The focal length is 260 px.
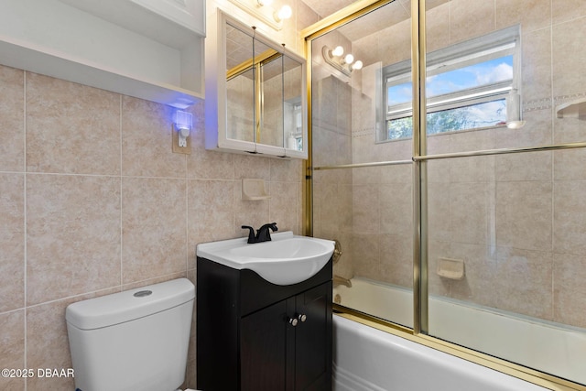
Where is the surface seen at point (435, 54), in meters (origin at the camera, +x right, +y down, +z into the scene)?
(0.81, -0.80, 1.50)

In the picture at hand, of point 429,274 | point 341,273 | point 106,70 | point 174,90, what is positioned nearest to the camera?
point 106,70

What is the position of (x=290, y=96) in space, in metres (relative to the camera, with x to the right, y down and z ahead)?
(-0.01, -0.61, 1.62)

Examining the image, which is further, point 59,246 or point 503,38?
point 503,38

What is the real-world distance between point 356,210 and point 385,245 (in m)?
0.31

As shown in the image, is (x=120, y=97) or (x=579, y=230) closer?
(x=120, y=97)

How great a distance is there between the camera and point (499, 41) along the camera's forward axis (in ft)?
4.89

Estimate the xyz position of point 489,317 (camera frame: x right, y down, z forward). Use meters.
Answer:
(1.13, 0.70, 1.51)

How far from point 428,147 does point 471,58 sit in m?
0.62

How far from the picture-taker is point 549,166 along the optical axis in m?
1.39

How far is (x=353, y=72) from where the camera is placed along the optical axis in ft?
5.99

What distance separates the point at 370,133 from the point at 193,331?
5.13 feet

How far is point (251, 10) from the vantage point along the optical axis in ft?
4.80

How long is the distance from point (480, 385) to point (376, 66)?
69.6 inches

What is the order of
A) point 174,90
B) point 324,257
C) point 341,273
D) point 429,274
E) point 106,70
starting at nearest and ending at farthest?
1. point 106,70
2. point 174,90
3. point 324,257
4. point 429,274
5. point 341,273

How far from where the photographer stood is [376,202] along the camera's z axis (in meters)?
1.84

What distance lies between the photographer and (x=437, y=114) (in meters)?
1.53

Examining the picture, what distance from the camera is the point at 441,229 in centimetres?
155

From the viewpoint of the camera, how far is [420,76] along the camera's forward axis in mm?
1458

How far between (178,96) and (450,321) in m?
1.77

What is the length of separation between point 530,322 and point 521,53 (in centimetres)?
149

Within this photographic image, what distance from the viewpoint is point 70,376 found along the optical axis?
90 cm

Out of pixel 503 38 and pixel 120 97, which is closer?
pixel 120 97
